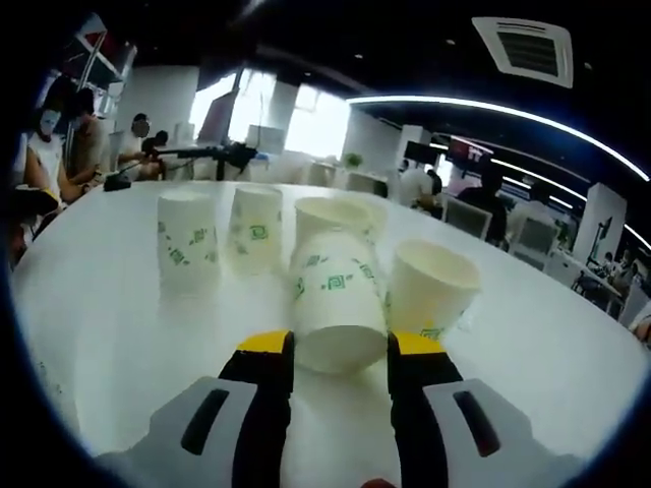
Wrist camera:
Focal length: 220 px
What is the distance between the camera and the spot at (x=429, y=70)? Roughly is fine.
Answer: Roughly 244 centimeters.
From the camera, how far is the spot at (x=423, y=280)? Roughly is fine.
Answer: Roughly 12 centimeters.
what is distance of the spot at (x=357, y=176) to the camera
Roughly is fine.
Answer: Roughly 383 centimeters.
Distance between the spot at (x=423, y=280) and the spot at (x=487, y=379) please
Roughly is fine.
Answer: Roughly 13 centimeters.
